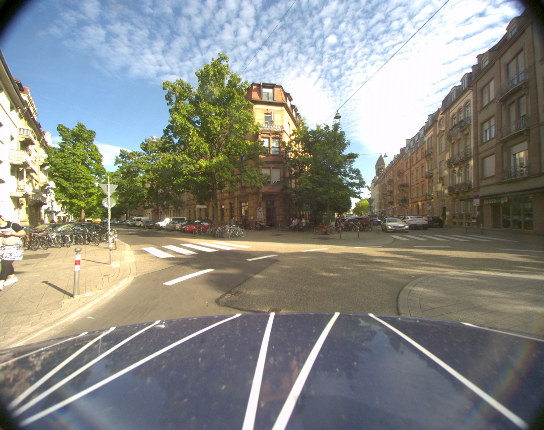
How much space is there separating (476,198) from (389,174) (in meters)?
52.8

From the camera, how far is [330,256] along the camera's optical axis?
26.1 ft

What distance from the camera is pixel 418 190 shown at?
122ft

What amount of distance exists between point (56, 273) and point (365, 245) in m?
13.2

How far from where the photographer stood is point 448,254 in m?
7.93

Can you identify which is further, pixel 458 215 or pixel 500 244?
pixel 458 215

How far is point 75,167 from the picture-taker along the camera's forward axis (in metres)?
20.2

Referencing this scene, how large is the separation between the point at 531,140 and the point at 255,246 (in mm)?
21387

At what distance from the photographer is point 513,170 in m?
16.1

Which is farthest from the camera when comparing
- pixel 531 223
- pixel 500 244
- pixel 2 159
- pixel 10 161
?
pixel 10 161

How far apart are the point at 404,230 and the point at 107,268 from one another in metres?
21.7

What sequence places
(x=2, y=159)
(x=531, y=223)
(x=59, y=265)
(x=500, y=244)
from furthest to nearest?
(x=2, y=159), (x=531, y=223), (x=500, y=244), (x=59, y=265)

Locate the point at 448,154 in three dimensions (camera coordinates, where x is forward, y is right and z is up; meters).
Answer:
(25.59, 23.47, 8.39)

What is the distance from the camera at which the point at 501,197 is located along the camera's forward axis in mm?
16627

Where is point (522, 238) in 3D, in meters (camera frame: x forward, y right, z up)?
(11.73, 15.30, -1.33)

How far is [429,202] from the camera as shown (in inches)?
1261

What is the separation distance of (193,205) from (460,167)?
40641 mm

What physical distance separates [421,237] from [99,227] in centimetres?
2378

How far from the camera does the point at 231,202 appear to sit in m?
27.2

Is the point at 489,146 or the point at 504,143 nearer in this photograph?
the point at 504,143

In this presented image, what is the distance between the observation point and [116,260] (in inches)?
311

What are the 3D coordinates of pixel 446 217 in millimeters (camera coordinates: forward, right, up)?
(26171, 23823, -1)

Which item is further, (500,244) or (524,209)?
(524,209)
